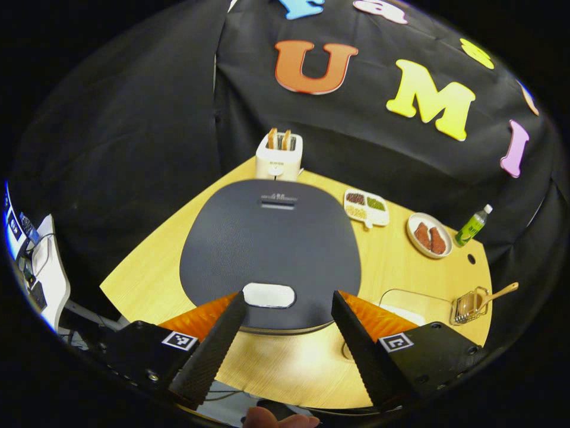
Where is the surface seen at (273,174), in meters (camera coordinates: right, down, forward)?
(-0.029, -0.110, 0.459)

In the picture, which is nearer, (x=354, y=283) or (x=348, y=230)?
(x=354, y=283)

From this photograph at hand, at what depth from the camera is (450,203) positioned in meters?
0.595

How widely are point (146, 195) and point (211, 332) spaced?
0.888m

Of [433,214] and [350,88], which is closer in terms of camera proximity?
[350,88]

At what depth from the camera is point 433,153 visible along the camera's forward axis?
52.3 centimetres

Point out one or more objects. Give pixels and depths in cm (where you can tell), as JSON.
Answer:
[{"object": "green bottle", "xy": [471, 225]}, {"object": "toaster", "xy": [279, 157], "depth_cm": 43.9}, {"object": "divided dish", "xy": [367, 206], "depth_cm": 56.9}, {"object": "clear rice container", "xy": [409, 300]}, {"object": "wooden spoon", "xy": [506, 290]}, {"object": "wooden table", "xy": [154, 279], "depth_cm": 31.1}]

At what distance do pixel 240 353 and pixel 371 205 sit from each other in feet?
1.913

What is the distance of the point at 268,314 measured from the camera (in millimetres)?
163

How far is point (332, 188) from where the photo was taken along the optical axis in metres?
0.643

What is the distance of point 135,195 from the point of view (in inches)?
25.92

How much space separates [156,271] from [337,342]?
39.8 centimetres

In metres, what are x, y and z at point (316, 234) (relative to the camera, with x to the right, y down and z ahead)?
(0.040, 0.030, 0.239)

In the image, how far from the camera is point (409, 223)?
0.509m

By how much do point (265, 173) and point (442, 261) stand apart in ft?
2.023

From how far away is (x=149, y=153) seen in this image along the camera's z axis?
61.3 cm

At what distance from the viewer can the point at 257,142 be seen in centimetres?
79.2

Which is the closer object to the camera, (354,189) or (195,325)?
(195,325)
